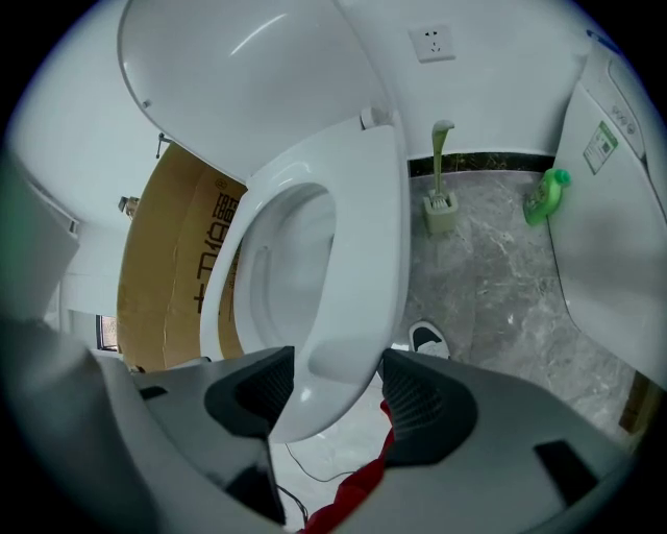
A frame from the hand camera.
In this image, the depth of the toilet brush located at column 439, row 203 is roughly 15 in.
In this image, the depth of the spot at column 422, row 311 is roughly 18 in.
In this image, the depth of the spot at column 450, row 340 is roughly 15 in.
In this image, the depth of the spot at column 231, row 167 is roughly 11 in.
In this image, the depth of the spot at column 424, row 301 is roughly 18 in.
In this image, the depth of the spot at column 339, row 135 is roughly 6 in.
